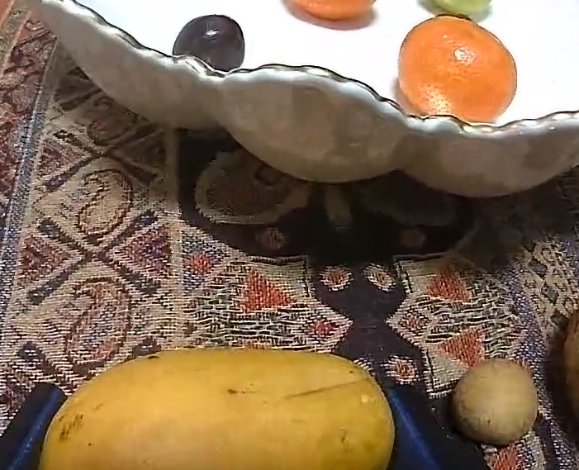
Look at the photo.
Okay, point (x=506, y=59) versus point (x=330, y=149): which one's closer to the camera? Point (x=330, y=149) is the nearer one.
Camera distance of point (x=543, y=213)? Around 7.0 inches.
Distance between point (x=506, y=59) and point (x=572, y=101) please Roughly 2.1 inches.
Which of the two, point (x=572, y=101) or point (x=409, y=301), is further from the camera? Point (x=572, y=101) is the more distant one.
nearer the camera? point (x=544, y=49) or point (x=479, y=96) Going with point (x=479, y=96).
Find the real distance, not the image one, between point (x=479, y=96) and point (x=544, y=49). Just about 3.8 inches.
